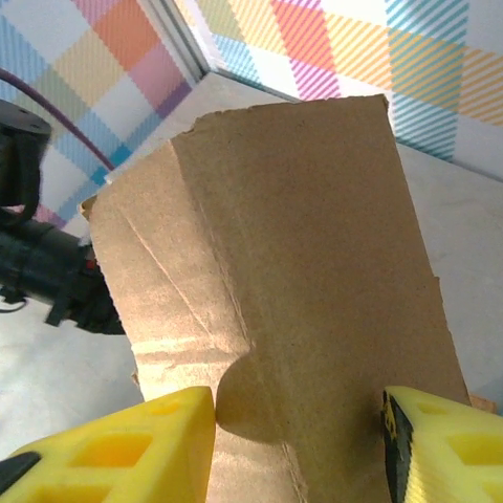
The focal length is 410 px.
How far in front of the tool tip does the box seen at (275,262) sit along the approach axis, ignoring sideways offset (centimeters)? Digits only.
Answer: 0.9
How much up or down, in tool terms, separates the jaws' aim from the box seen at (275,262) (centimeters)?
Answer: up: 3.3
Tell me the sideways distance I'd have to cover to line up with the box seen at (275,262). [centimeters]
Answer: left: 0.5
